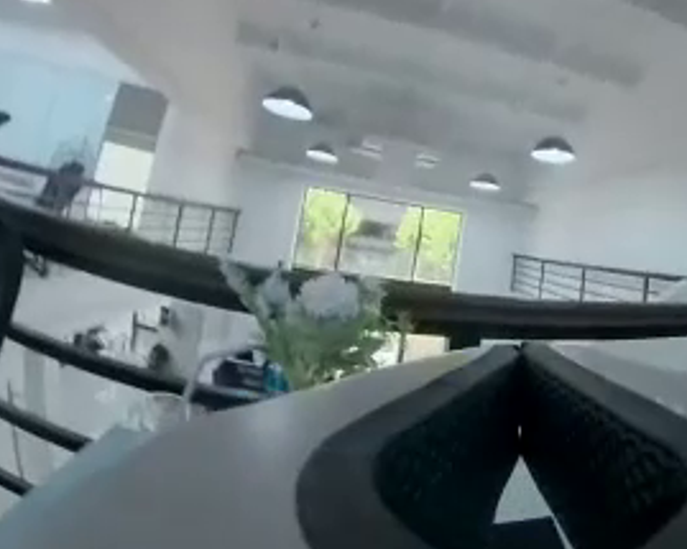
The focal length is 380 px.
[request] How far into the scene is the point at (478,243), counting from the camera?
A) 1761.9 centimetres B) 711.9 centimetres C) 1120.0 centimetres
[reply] B
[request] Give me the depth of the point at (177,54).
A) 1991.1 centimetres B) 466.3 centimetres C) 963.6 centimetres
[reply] B
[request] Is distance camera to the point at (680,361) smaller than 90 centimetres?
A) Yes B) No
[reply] B
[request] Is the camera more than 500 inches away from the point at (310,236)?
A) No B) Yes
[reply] A
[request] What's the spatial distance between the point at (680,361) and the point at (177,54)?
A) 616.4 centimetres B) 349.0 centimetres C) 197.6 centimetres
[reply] A
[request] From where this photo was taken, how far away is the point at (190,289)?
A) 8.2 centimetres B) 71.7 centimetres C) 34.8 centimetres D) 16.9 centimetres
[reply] B
